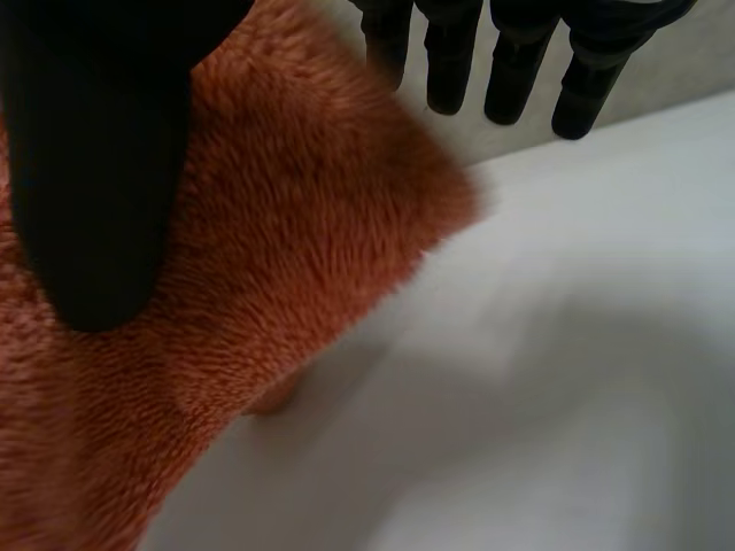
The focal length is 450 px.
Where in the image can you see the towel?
[288, 264]

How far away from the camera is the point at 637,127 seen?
480mm

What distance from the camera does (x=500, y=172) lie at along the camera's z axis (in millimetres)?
549

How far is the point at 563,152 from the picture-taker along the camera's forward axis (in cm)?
50.9

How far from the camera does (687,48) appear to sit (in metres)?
0.483

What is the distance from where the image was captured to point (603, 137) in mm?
500

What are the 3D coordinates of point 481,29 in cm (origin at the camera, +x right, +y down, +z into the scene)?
(15.2, -31.2, 57.7)

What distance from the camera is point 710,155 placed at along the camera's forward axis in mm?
326

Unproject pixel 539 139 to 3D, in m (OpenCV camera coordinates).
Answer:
(0.236, -0.178, 0.607)

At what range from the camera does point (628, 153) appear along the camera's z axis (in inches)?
15.82

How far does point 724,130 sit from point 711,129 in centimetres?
1.4

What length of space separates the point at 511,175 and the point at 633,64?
19.0cm

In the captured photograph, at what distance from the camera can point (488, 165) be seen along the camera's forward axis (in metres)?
0.617
